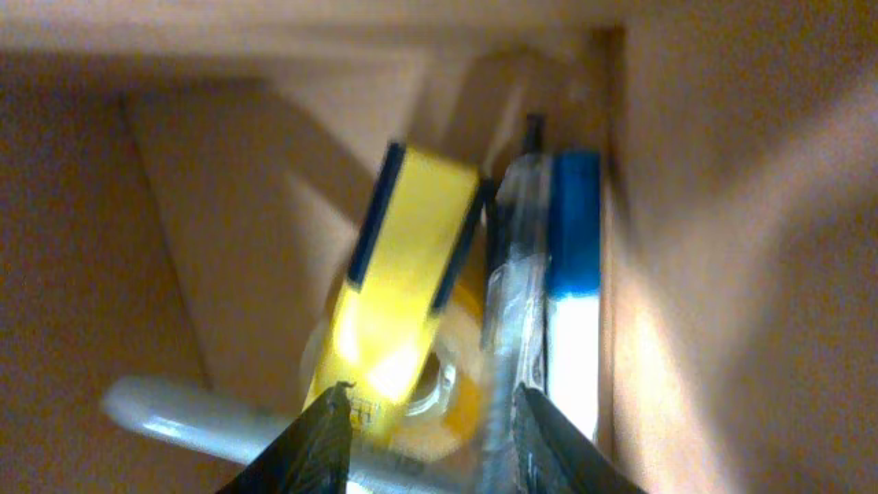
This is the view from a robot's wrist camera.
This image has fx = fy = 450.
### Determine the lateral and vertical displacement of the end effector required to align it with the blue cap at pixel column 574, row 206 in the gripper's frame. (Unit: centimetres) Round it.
4 to the right, 3 up

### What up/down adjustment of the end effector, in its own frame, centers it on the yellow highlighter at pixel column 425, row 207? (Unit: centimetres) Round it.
4 up

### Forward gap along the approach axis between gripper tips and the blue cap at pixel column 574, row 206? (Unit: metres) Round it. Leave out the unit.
0.04

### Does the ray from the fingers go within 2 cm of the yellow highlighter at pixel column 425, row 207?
Nope

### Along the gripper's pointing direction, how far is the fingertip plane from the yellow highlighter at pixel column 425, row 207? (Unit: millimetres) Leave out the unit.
16

